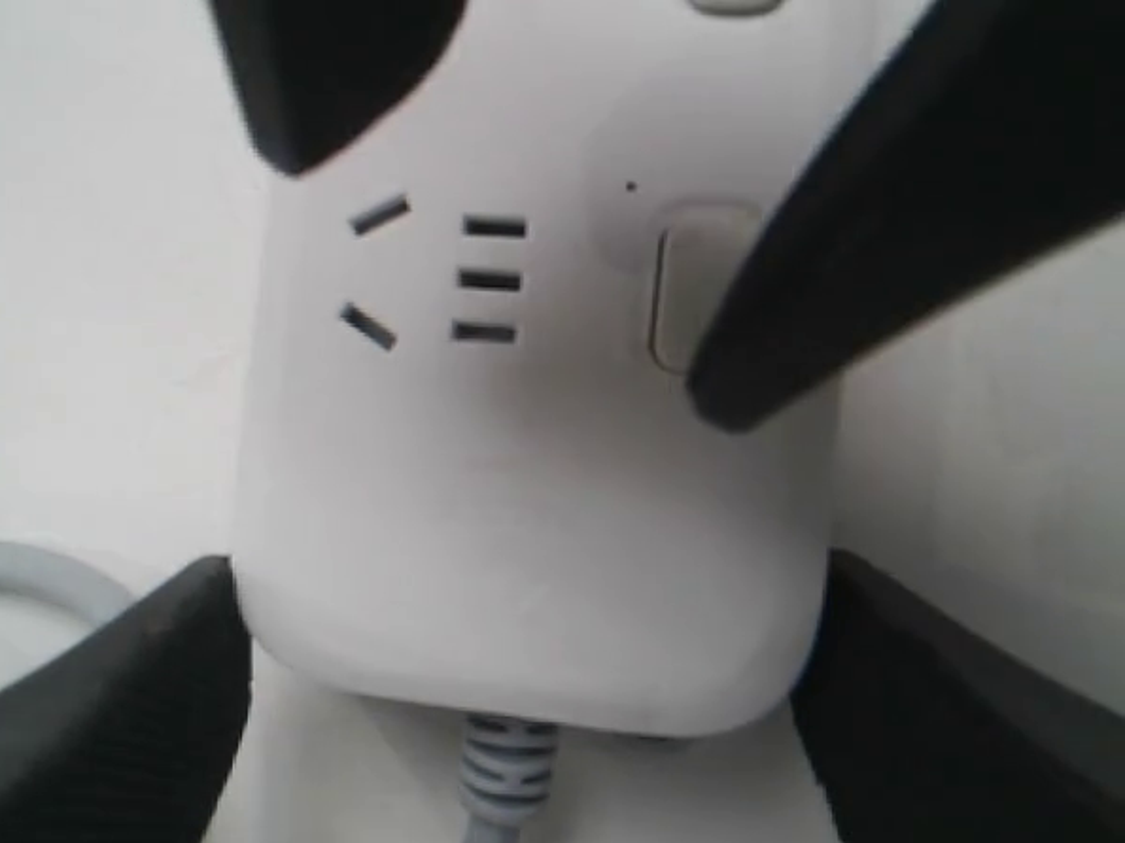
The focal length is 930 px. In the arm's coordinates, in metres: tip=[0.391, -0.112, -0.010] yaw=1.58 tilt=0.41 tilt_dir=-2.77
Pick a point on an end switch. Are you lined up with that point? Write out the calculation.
End switch: at (677, 282)
Where the gripper would land: (529, 659)
Gap right in the picture: about 0.018 m
Gap up in the picture: about 0.046 m
Picture right, in the arm's axes = (cos(yaw), sin(yaw)) = (cos(1.58), sin(1.58)) = (-0.009, 1.000)
Picture up, in the arm's axes = (-sin(yaw), cos(yaw)) = (-1.000, -0.009)
Move = gap right * picture right + gap up * picture up = 0.018 * (-0.009, 1.000) + 0.046 * (-1.000, -0.009) = (-0.046, 0.018) m
New position = tip + move = (0.391, -0.112) + (-0.046, 0.018) = (0.345, -0.094) m
Distance to move = sqrt((-0.046)^2 + 0.018^2) = 0.049 m
Lined up (within 0.02 m)? 0.049 >= 0.02, so no
